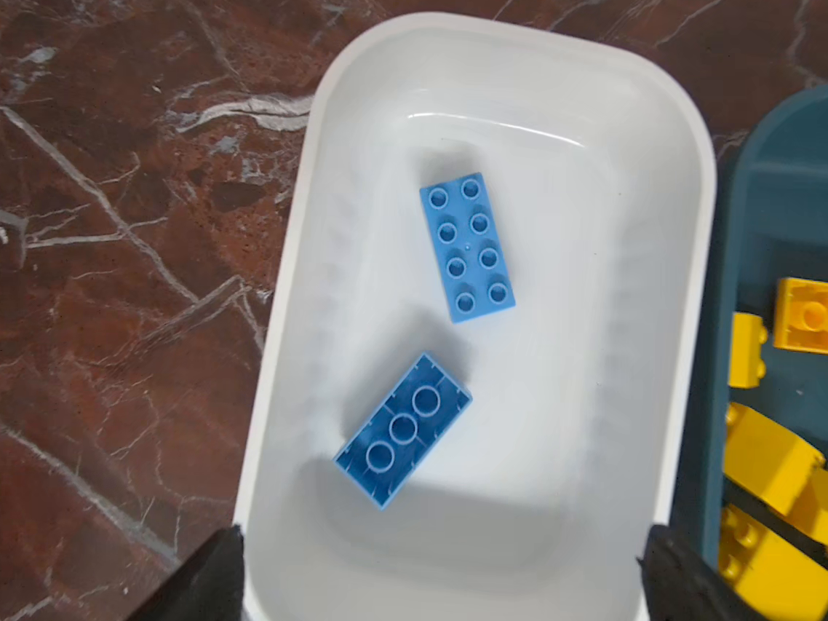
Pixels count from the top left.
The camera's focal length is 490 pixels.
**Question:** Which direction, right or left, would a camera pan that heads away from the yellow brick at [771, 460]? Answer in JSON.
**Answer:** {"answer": "left"}

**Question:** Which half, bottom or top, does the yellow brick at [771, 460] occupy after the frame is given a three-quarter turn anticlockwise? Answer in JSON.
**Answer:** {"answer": "bottom"}

